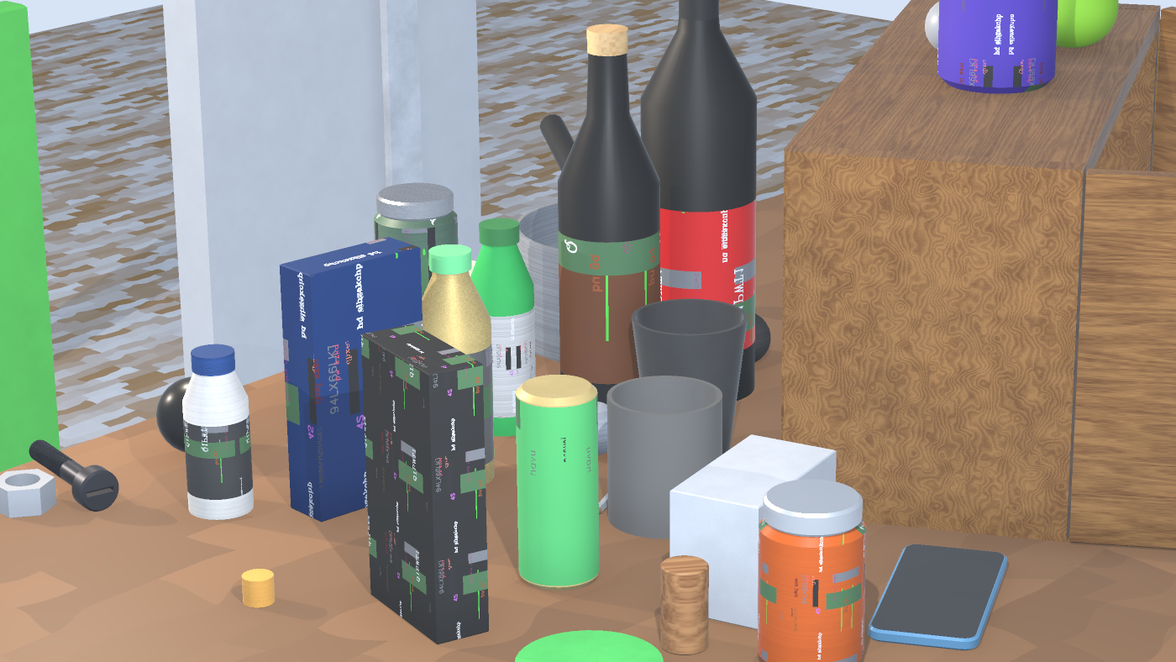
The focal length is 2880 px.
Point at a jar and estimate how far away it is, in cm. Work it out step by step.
Pixel: (811, 573)
Edge pixels: (759, 570), (865, 571)
Size in pixels = √((865 − 759)² + (571 − 570)²) = 106 px
Real size ≈ 6.4 cm
Depth = focal length × real size ÷ size in pixels = 2880 × 6.4 ÷ 106 = 173.9 cm
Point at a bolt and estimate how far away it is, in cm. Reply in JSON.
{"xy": [83, 480], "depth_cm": 201.1}
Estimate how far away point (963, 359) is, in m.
1.933
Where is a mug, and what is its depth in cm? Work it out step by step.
Pixel: (658, 446)
Edge pixels: (607, 457), (717, 457)
Size in pixels = 717 − 607 = 110 px
Real size ≈ 7.5 cm
Depth = focal length × real size ÷ size in pixels = 2880 × 7.5 ÷ 110 = 196.4 cm
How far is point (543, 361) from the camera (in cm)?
231.5
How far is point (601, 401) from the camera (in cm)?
215.0
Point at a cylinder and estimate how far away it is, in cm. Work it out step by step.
Pixel: (685, 605)
Edge pixels: (660, 605), (708, 605)
Size in pixels = 708 − 660 = 48 px
Real size ≈ 3.0 cm
Depth = focal length × real size ÷ size in pixels = 2880 × 3.0 ÷ 48 = 180.0 cm
